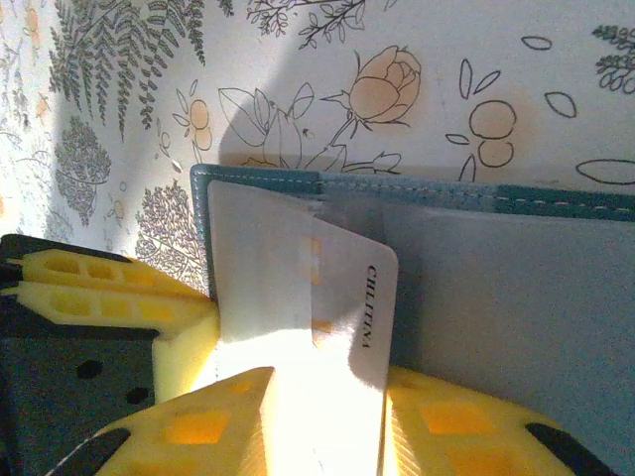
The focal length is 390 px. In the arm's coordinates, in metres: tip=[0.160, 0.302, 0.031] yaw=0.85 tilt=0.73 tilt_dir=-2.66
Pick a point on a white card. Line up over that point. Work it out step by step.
White card: pixel (342, 297)
Spot straight below the gripper: (332, 380)
Offset right in the image ≈ 0.006 m
Offset up in the image ≈ 0.024 m
Image right, in the arm's axes = (cos(yaw), sin(yaw)) = (cos(0.85), sin(0.85)) = (0.660, 0.751)
Image up, in the arm's axes = (-sin(yaw), cos(yaw)) = (-0.751, 0.660)
Move = offset right × image right + offset up × image up = 0.006 × (0.660, 0.751) + 0.024 × (-0.751, 0.660) = (-0.014, 0.020) m
Target = tip + move = (0.160, 0.302) + (-0.014, 0.020) = (0.146, 0.322) m
Distance to move = √((-0.014)² + 0.020²) = 0.024 m
Lined up before the move (within 0.02 m)? 0.024 ≥ 0.02, so no
